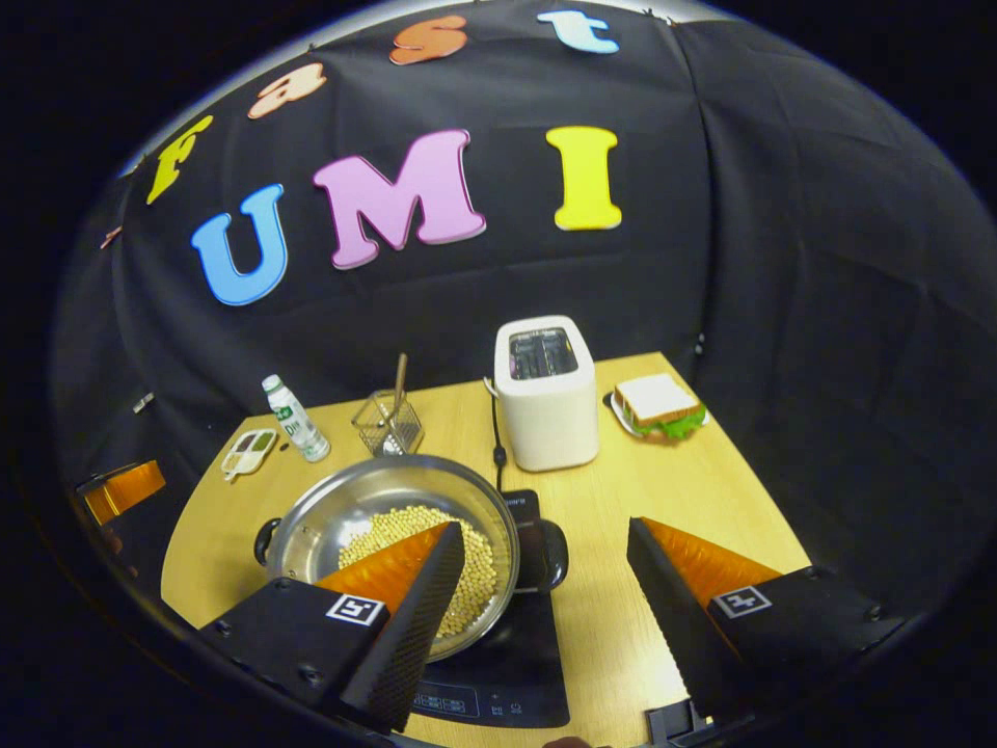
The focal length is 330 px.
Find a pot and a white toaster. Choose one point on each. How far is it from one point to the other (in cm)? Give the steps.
Pot: at (384, 484), depth ≈ 35.1 cm
White toaster: at (545, 408), depth ≈ 38.0 cm
Difference across the image ≈ 22.0 cm
Depth difference = 38.0 - 35.1 = 2.9 cm
Straight-line distance = √(difference across the image² + depth difference²) = √(22.0² + 2.9²) = 22.2 cm
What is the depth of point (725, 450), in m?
0.417
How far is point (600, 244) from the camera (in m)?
0.663
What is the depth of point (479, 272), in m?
0.662
